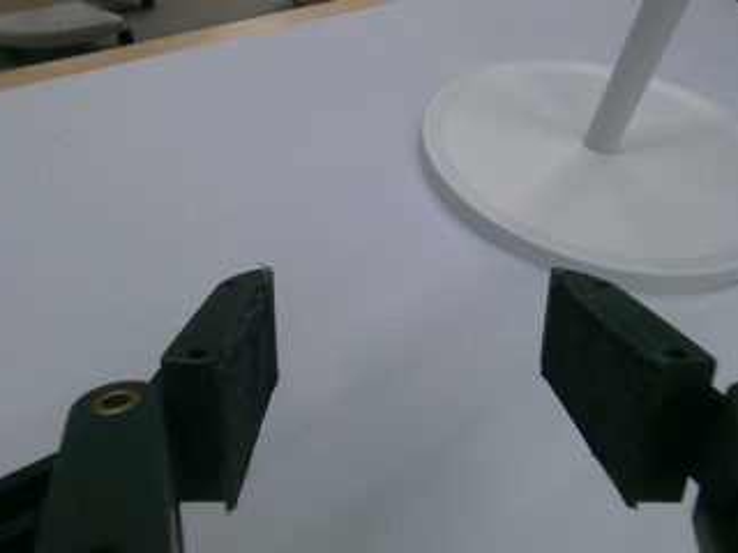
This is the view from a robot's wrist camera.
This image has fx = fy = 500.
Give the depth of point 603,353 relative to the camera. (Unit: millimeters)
Around 83mm
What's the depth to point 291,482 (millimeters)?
Around 167mm
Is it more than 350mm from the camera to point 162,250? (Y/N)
N
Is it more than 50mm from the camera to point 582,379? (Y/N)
Y
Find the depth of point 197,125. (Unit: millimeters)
Around 307mm
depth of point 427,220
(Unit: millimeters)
Around 257mm
